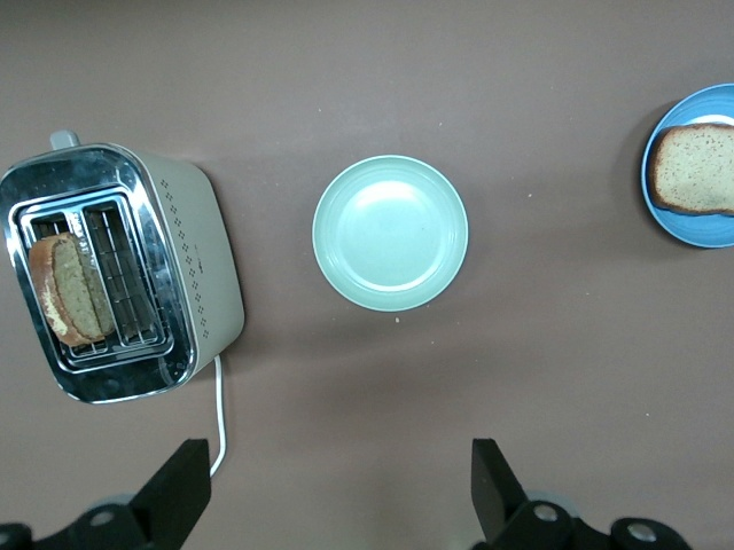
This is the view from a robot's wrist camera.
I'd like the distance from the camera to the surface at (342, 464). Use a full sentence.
The distance between the lens and the surface at (342, 464) is 64.4 centimetres.
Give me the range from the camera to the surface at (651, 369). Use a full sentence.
The distance between the lens and the surface at (651, 369) is 61.1 centimetres.
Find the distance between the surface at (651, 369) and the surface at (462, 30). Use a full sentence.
The real-world distance between the surface at (651, 369) and the surface at (462, 30) is approximately 51.9 centimetres.
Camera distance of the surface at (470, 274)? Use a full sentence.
In this image, the depth of the surface at (470, 274) is roughly 59.7 centimetres.
